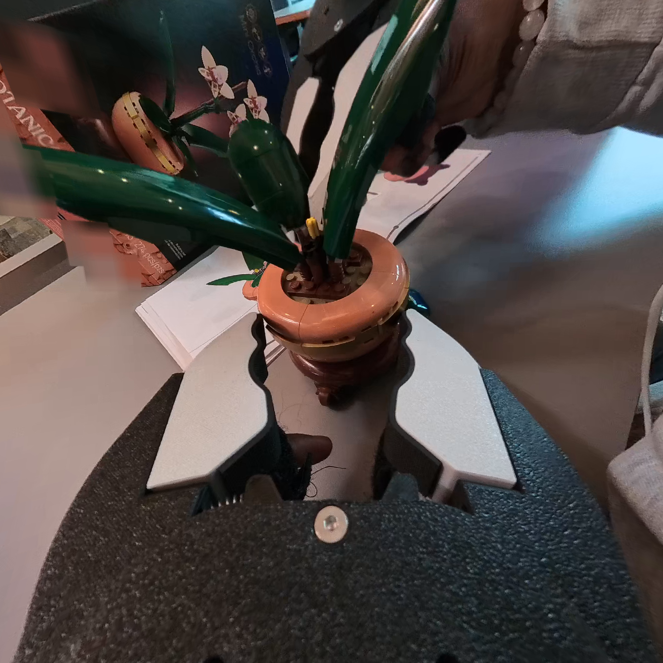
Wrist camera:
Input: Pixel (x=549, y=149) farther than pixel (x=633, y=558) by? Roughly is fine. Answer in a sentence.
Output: From the camera, pixel (x=549, y=149) is more distant than pixel (x=633, y=558) by 19 cm.
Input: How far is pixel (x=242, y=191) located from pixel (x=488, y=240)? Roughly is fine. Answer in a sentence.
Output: The distance of pixel (x=242, y=191) from pixel (x=488, y=240) is about 27 cm.
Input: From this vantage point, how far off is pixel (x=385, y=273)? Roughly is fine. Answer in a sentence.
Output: Looking through the camera, pixel (x=385, y=273) is about 13 cm away.
